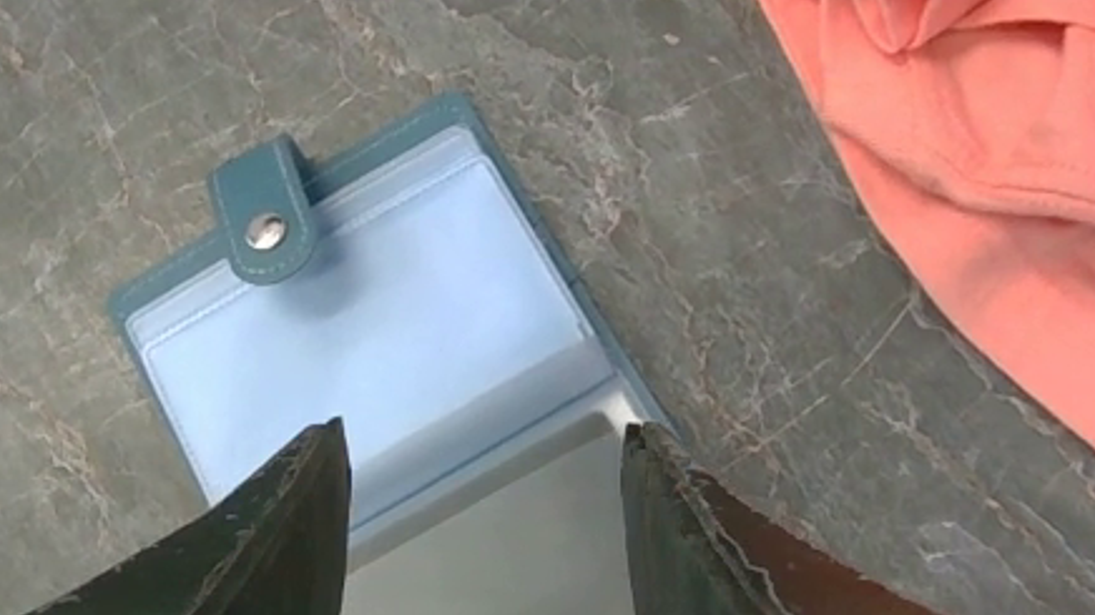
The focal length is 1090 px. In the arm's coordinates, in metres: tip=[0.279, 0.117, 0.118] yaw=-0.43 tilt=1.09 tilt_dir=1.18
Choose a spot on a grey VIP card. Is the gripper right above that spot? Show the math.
Grey VIP card: at (488, 606)
Going straight down, the gripper lands at: (514, 483)
Error right in the image ~ -0.005 m
Error up in the image ~ -0.027 m
Image right, in the arm's axes = (cos(yaw), sin(yaw)) = (cos(-0.43), sin(-0.43)) = (0.909, -0.417)
Image up, in the arm's axes = (-sin(yaw), cos(yaw)) = (0.417, 0.909)
Move = error right * image right + error up * image up = -0.005 * (0.909, -0.417) + (-0.027) * (0.417, 0.909) = (-0.016, -0.022) m
Target = tip + move = (0.279, 0.117) + (-0.016, -0.022) = (0.263, 0.095) m
Distance to move = sqrt((-0.016)**2 + (-0.022)**2) = 0.027 m
Lined up (within 0.02 m)? 0.027 >= 0.02, so no
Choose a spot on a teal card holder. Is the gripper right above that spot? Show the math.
Teal card holder: at (377, 304)
Going straight down, the gripper lands at: (514, 483)
Error right in the image ~ -0.031 m
Error up in the image ~ 0.042 m
Image right, in the arm's axes = (cos(yaw), sin(yaw)) = (cos(-0.43), sin(-0.43)) = (0.909, -0.417)
Image up, in the arm's axes = (-sin(yaw), cos(yaw)) = (0.417, 0.909)
Move = error right * image right + error up * image up = -0.031 * (0.909, -0.417) + 0.042 * (0.417, 0.909) = (-0.011, 0.051) m
Target = tip + move = (0.279, 0.117) + (-0.011, 0.051) = (0.268, 0.168) m
Distance to move = sqrt((-0.011)**2 + 0.051**2) = 0.052 m
Lined up (within 0.02 m)? 0.052 >= 0.02, so no
